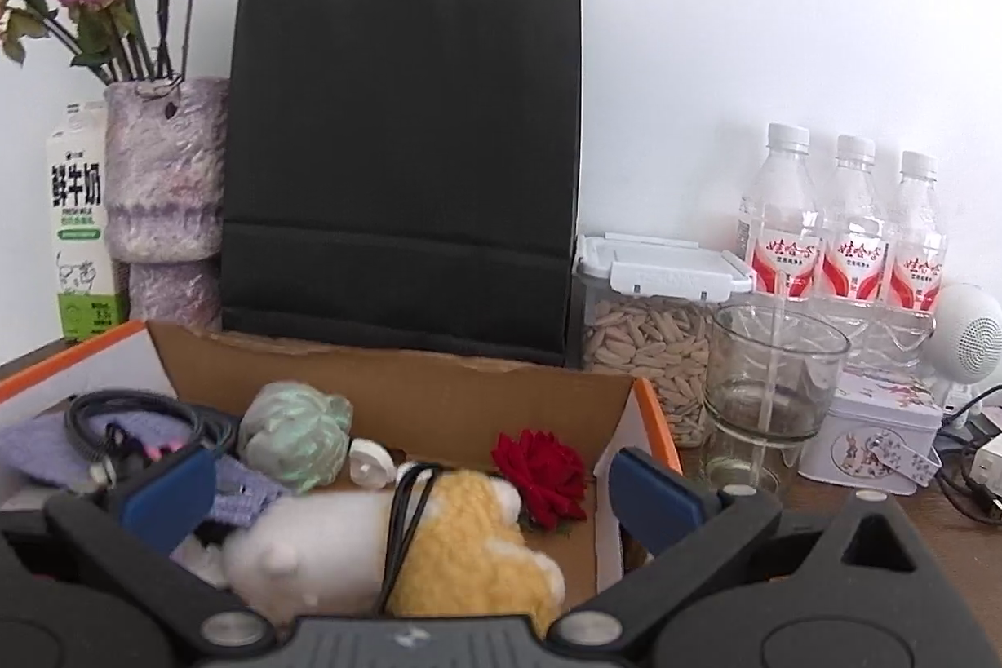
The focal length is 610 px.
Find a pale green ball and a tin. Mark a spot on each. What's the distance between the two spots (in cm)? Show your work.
Pale green ball: at (294, 429), depth ≈ 31.0 cm
Tin: at (878, 437), depth ≈ 30.3 cm
Gap in the image plane ≈ 36.3 cm
Depth gap = 31.0 - 30.3 = 0.7 cm
Straight-line distance = √(gap in the image plane² + depth gap²) = √(36.3² + 0.7²) = 36.3 cm
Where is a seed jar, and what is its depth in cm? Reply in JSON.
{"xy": [649, 347], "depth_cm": 36.4}
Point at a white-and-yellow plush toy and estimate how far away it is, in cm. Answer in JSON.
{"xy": [413, 551], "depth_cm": 20.2}
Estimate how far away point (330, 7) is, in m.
0.378
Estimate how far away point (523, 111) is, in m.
0.347
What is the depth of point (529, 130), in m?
0.348
